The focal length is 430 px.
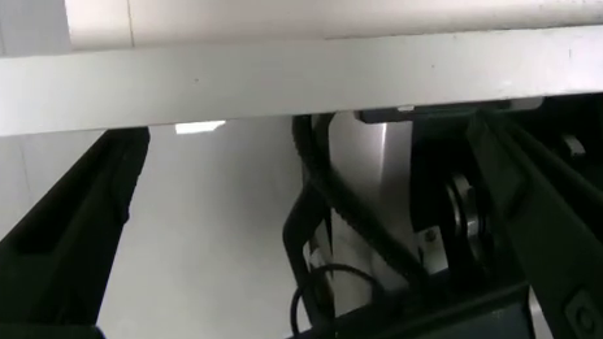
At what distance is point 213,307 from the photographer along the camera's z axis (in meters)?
0.774

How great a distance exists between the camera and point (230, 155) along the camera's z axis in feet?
2.249

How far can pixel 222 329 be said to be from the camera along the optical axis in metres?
0.791

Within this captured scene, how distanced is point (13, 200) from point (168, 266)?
26.5 cm

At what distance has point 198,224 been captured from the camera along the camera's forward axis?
701 millimetres

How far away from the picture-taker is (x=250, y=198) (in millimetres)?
711

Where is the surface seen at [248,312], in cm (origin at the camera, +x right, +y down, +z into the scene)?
(-10.1, 26.6, 79.4)

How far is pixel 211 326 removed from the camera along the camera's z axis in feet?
2.575

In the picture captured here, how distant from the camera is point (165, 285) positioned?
2.442 feet

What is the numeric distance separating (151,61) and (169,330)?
2.464ft

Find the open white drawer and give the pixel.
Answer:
[255, 81]

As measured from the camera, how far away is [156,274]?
2.412ft

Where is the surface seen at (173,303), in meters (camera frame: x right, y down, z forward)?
(-0.234, 0.241, 0.760)
